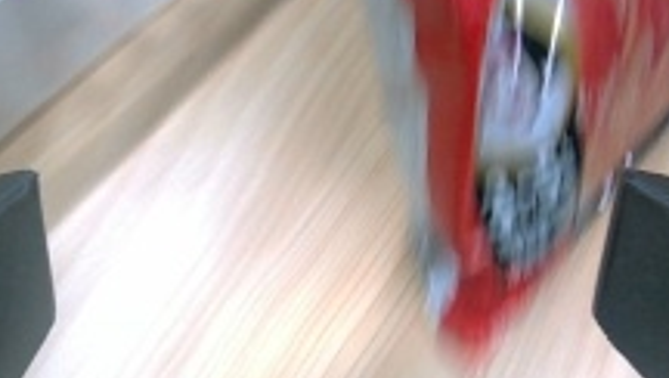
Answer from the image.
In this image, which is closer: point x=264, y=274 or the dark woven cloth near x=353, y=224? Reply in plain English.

I'd need a view that shows the dark woven cloth, and this one doesn't.

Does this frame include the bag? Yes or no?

Yes.

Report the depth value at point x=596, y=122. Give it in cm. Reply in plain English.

About 17.7 centimeters.

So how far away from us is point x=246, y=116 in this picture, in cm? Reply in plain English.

About 21.4 centimeters.

